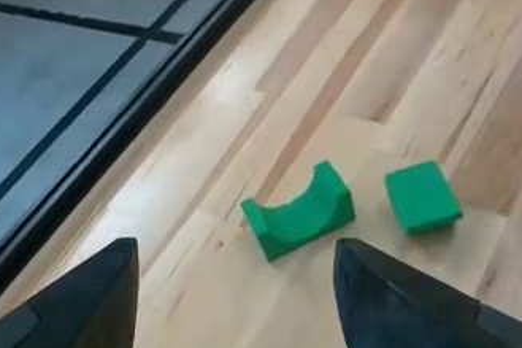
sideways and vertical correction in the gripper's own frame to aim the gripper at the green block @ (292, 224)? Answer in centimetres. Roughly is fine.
5 centimetres to the right / 8 centimetres down
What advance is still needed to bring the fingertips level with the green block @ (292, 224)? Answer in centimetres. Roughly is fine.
19 centimetres
